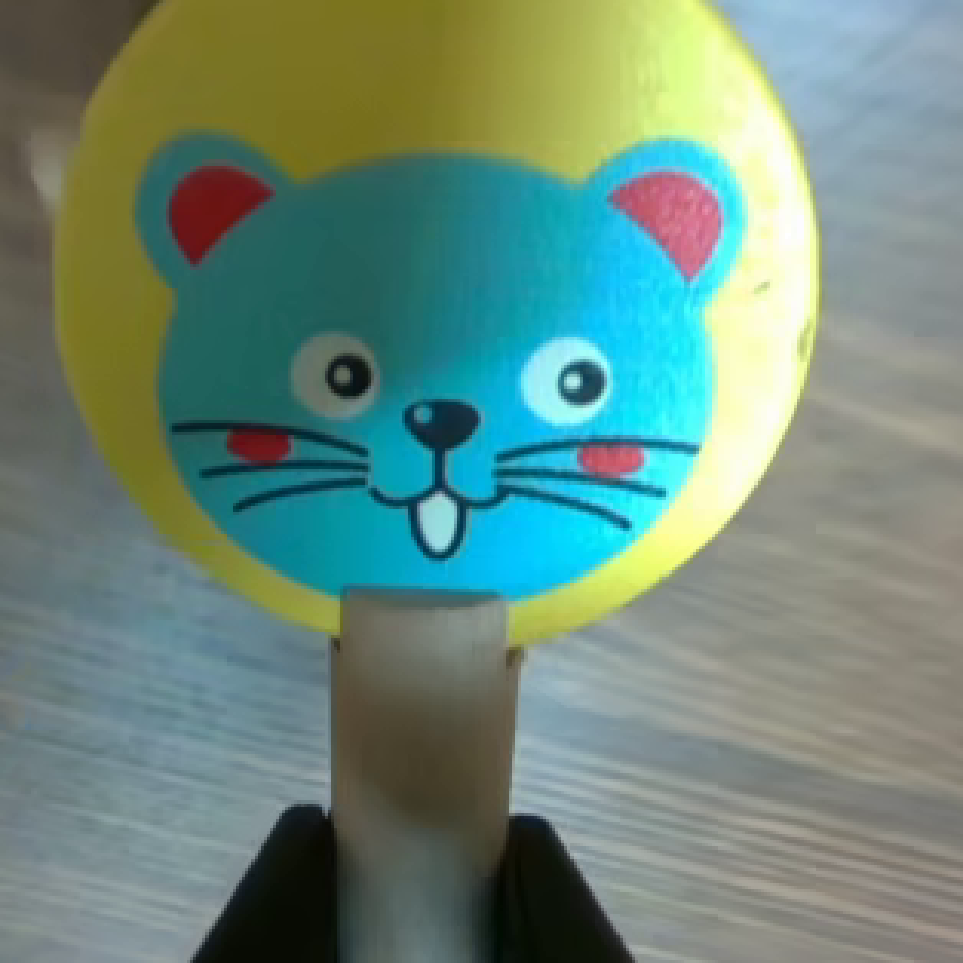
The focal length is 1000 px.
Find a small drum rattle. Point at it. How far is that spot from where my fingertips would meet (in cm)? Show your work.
Where the fingertips would meet: pixel (415, 853), depth ≈ 9.5 cm
Small drum rattle: pixel (440, 237), depth ≈ 6.0 cm
Forward = object depth - fingertip depth = 6.0 - 9.5 = -3.5 cm
Right of the fingertips ≈ 0.2 cm
Down from the fingertips ≈ -5.0 cm
Total distance = √(forward² + right² + down²) = √((-3.5)² + 0.2² + (-5.0)²) = 6.1 cm
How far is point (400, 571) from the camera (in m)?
0.070
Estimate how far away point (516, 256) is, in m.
0.061
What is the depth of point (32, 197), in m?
0.130
